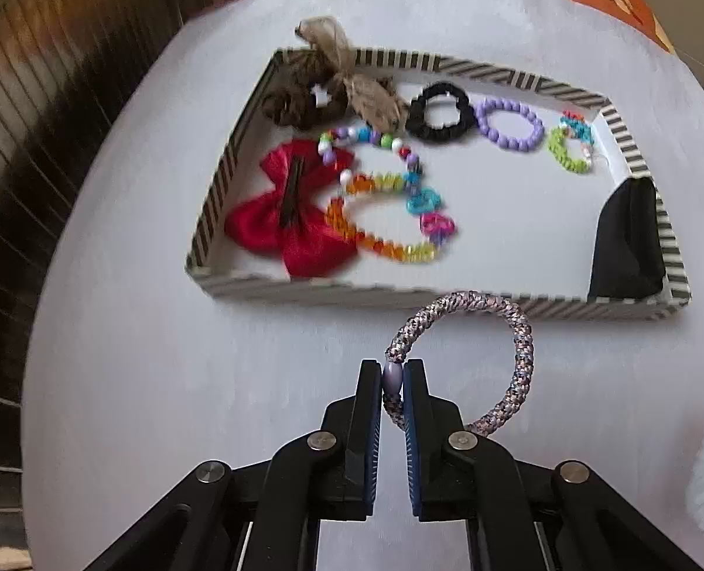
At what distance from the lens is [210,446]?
178 millimetres

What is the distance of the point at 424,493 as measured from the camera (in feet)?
0.22

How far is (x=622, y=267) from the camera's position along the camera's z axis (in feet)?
0.57

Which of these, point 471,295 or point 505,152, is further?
point 505,152

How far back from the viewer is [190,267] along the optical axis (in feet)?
0.60

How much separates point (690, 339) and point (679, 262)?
7.3cm

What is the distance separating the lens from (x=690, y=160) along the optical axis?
0.920ft

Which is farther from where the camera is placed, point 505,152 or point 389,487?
point 505,152

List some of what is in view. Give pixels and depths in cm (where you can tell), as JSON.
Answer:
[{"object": "braided pink-grey hair tie", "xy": [513, 347]}, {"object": "red bow", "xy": [291, 212], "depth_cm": 21.6}, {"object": "folded black cloth", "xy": [627, 242], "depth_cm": 18.3}, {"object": "black scrunchie", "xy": [440, 110], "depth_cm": 28.0}, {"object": "brown scrunchie", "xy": [299, 90], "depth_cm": 24.1}, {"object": "striped tray", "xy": [427, 298]}]

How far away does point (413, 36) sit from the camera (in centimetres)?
30.6

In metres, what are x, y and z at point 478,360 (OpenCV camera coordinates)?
(0.072, 0.044, 0.196)

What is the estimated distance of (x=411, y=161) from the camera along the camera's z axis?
245 millimetres

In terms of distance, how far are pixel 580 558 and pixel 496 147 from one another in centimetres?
28.8

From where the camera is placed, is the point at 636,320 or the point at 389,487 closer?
the point at 389,487

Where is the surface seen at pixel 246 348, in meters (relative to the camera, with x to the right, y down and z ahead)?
(-0.061, 0.036, 0.200)

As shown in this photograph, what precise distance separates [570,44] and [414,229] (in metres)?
0.34

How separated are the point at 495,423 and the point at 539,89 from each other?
12.21 inches

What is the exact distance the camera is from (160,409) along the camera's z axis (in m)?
0.18
